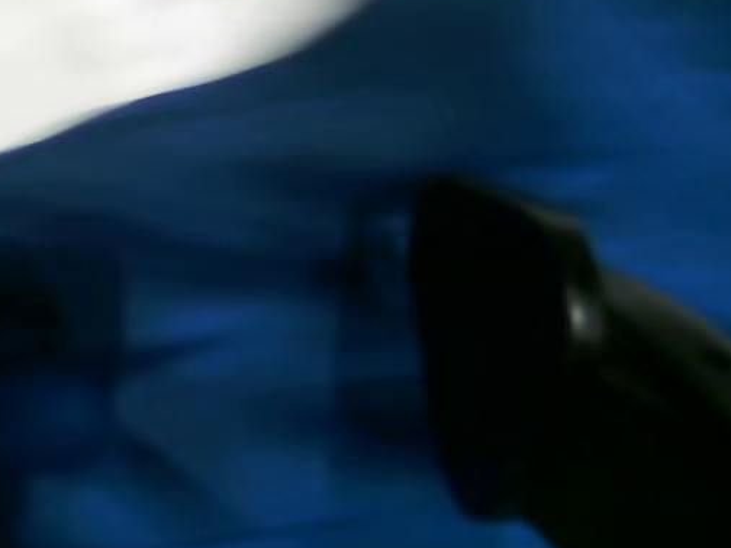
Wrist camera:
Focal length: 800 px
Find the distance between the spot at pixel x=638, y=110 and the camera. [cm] The depth at the spot at pixel x=638, y=110 is 14.0 cm.
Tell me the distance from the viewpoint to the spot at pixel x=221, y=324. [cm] The depth of the spot at pixel x=221, y=324 is 12.3 cm.
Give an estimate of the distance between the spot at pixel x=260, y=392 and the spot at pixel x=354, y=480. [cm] The spot at pixel x=260, y=392 and the spot at pixel x=354, y=480 are 2.0 cm apart.
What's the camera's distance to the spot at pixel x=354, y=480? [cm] The z-distance from the camera to the spot at pixel x=354, y=480 is 12.7 cm.
